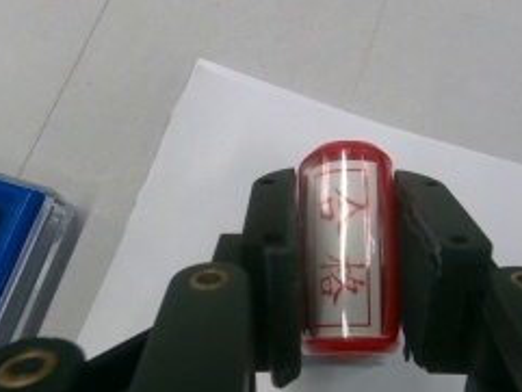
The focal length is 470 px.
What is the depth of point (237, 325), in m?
0.069
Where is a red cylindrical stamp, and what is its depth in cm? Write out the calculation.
Pixel: (345, 172)
Opposite edges: (344, 141), (351, 355)
Apparent size = √((351 - 344)² + (355 - 141)²) = 214 px
Actual size ≈ 4.8 cm
Depth = focal length · actual size / apparent size = 470 · 4.8 / 214 = 10.5 cm
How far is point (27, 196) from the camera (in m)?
0.129
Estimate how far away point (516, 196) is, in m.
0.147
